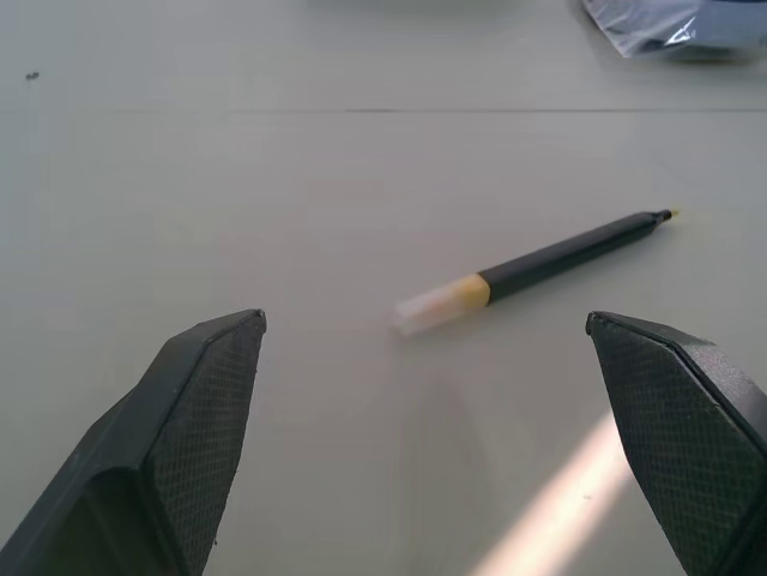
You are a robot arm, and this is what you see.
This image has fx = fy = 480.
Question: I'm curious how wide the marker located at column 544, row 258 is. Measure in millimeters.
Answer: 11 millimeters.

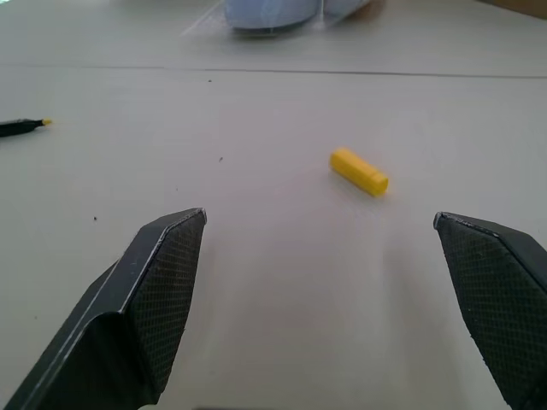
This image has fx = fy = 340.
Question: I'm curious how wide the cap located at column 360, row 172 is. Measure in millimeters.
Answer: 13 millimeters.

